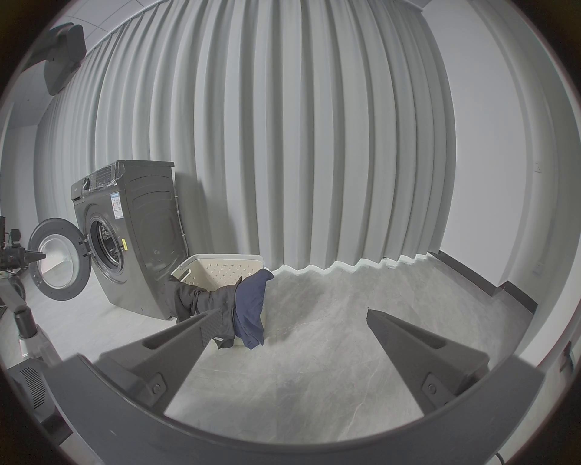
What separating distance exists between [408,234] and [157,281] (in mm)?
1812

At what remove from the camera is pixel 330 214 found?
103.6 cm

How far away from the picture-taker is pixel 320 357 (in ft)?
1.810

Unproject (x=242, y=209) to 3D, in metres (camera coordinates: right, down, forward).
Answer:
(-0.311, -0.148, 1.002)

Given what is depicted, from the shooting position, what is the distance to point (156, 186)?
651mm

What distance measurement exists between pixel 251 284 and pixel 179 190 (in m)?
0.880

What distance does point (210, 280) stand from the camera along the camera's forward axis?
2.490 feet

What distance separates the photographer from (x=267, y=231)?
106.9cm

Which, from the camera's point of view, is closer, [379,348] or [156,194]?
[379,348]

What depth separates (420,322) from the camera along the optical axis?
2.075ft

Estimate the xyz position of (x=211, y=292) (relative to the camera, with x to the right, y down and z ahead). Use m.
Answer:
(-0.269, 0.207, 0.486)

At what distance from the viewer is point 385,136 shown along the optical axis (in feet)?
2.920

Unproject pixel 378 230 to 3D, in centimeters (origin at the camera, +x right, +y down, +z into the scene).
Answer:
(68.7, -1.3, 113.1)

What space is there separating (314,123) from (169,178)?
0.957m

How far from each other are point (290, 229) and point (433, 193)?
1248mm

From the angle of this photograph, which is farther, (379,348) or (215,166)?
(215,166)

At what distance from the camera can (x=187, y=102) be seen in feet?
2.477

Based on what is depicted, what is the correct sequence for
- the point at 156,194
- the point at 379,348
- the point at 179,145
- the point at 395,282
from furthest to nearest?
the point at 395,282 → the point at 179,145 → the point at 156,194 → the point at 379,348

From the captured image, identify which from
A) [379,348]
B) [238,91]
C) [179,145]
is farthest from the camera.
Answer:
[179,145]

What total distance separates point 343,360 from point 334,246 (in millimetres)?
782

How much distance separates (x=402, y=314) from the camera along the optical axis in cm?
71.4

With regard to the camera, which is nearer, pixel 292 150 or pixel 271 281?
pixel 292 150

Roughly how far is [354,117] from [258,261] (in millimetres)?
1075
